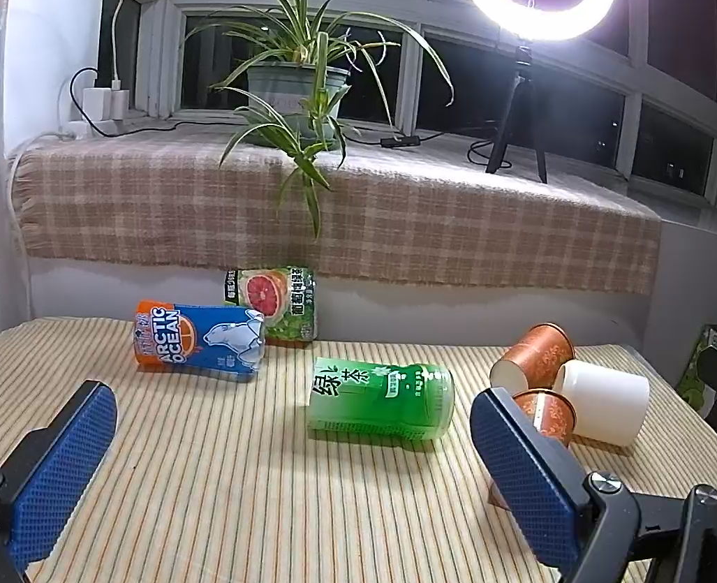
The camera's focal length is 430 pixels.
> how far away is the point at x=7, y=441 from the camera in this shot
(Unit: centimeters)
~24.4 cm.
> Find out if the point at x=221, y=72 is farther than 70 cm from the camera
Yep.
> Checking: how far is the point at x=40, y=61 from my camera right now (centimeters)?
~40.6 cm.
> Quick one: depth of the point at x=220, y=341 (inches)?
~14.7 in.
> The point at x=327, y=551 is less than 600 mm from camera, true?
Yep.
